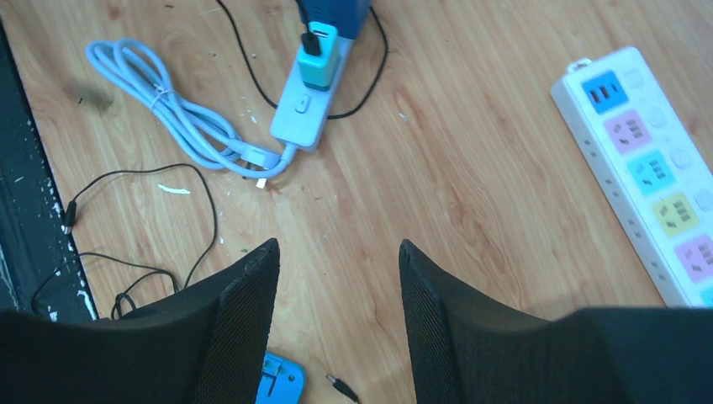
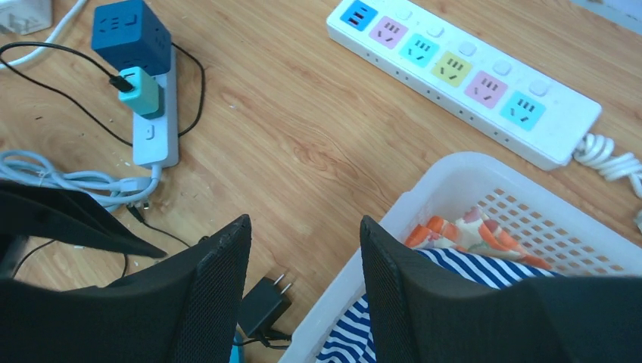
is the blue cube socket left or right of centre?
left

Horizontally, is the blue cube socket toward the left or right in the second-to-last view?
right

